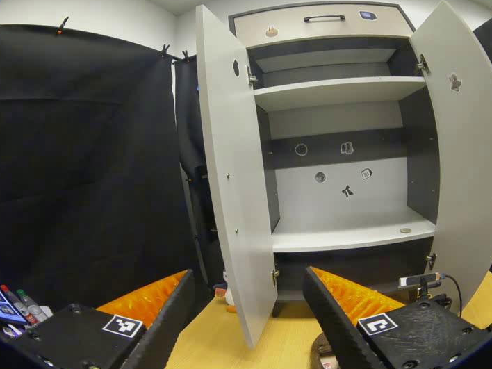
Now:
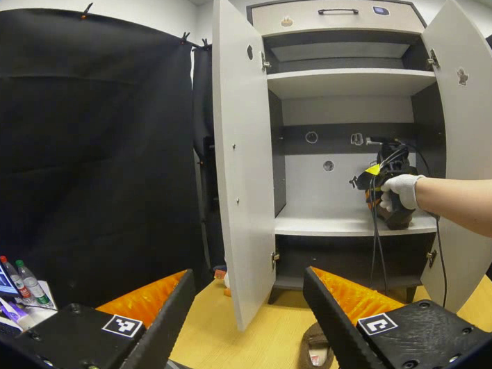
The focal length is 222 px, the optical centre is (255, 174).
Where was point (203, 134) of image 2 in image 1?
[190, 151]
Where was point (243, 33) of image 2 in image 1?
[227, 46]
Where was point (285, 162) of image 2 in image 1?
[276, 177]
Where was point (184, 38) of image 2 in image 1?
[164, 51]
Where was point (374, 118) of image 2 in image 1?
[363, 126]
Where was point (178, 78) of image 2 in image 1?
[160, 94]
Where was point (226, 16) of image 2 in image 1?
[210, 28]
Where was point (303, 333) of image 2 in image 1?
[311, 343]
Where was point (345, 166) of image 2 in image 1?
[336, 176]
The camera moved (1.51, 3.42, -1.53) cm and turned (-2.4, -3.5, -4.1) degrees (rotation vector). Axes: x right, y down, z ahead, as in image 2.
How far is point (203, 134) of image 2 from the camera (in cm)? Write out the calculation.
Same point in image 1: (190, 151)
Lens distortion: too large to triangulate
Depth ≈ 139.4 cm
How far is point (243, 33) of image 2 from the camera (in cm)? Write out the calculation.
Same point in image 1: (227, 46)
Lens distortion: too large to triangulate
Depth ≈ 42.6 cm
